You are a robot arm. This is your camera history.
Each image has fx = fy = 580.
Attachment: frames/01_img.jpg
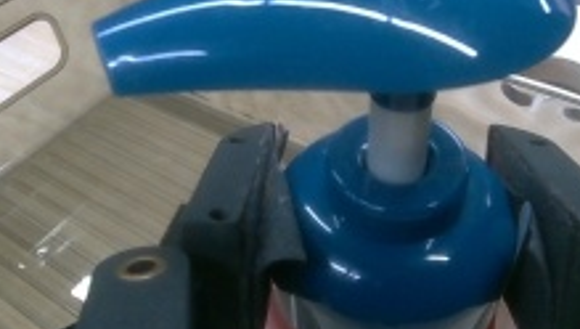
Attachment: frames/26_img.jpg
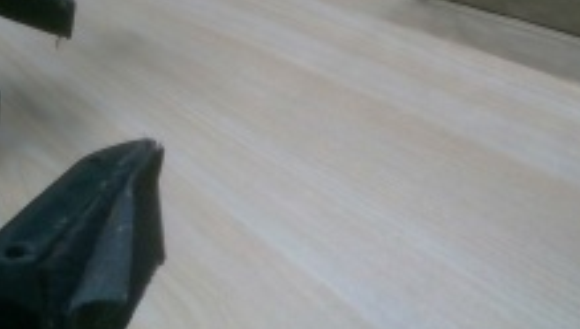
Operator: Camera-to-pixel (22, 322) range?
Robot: 68 millimetres from the camera.
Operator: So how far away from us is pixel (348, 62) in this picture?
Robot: 275 millimetres or so.
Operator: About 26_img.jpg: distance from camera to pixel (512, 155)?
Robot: The camera is 207 millimetres from pixel (512, 155).
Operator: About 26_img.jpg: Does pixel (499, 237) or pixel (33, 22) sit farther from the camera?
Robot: Pixel (33, 22) sits farther back.
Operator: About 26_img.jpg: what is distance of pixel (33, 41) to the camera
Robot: Pixel (33, 41) sits about 395 millimetres away.
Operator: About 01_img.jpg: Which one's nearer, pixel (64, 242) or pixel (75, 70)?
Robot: Looks like pixel (64, 242).
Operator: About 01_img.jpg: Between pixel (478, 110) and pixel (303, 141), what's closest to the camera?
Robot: Pretty sure it's pixel (478, 110).
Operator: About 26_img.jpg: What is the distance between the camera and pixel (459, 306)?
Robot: 174 millimetres or so.
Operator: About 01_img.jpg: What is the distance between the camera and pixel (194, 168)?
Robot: It's 280 millimetres away.
